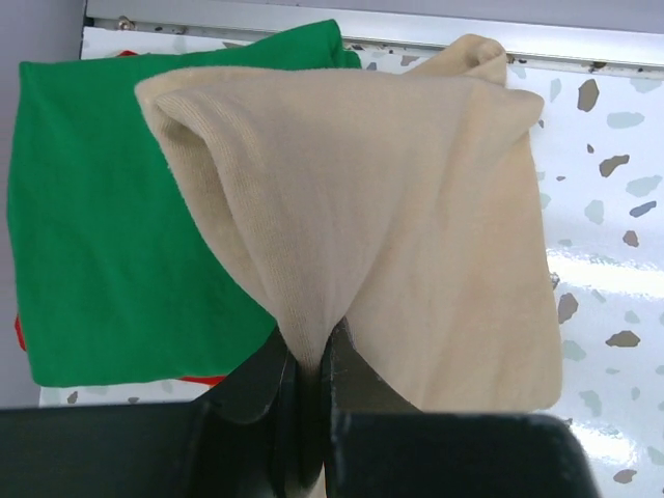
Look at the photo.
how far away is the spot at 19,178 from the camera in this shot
25.3 centimetres.
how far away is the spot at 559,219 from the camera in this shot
26.3 centimetres.
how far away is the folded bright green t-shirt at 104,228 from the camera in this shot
24.6 centimetres.
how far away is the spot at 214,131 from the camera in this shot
10.3 centimetres.
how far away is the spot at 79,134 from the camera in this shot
25.0 centimetres.
